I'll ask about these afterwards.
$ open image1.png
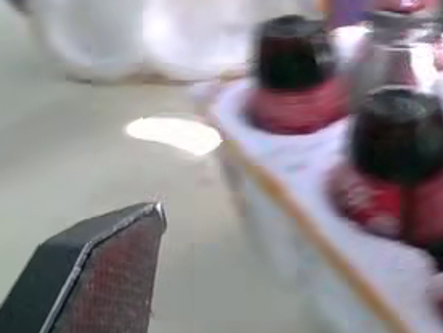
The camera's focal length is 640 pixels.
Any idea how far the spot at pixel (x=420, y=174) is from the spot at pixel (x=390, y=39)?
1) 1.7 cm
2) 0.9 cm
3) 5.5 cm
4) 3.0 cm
3) 5.5 cm

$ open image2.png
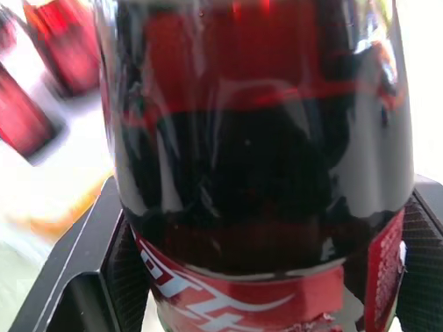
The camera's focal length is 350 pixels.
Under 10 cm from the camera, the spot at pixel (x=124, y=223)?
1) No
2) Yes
2) Yes

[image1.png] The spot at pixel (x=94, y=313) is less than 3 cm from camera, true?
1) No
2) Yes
1) No

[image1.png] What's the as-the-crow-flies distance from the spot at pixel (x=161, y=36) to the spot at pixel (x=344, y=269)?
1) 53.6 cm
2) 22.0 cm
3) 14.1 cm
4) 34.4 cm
4) 34.4 cm

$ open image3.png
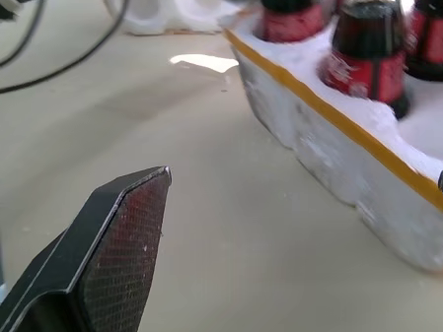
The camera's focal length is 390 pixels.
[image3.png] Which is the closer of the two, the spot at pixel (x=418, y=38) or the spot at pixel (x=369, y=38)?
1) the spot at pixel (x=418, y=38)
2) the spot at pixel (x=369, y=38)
2) the spot at pixel (x=369, y=38)

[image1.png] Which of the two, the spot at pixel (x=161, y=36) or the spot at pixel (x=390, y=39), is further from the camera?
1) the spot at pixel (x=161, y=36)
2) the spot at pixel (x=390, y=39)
1) the spot at pixel (x=161, y=36)

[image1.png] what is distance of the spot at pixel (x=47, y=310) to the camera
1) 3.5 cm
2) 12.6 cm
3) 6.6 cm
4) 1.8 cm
3) 6.6 cm

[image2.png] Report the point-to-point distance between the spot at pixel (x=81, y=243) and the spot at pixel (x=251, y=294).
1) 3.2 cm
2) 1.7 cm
1) 3.2 cm

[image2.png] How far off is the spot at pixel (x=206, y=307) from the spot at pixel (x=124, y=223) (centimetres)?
2.3 cm

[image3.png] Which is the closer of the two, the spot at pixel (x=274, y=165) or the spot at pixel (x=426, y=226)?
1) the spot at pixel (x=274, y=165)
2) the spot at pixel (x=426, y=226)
2) the spot at pixel (x=426, y=226)

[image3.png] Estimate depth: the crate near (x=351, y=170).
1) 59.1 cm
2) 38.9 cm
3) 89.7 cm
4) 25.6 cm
4) 25.6 cm

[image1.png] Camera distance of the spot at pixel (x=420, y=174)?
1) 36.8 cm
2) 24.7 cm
2) 24.7 cm

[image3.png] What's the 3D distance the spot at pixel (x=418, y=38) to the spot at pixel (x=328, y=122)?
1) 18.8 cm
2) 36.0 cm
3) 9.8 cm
3) 9.8 cm

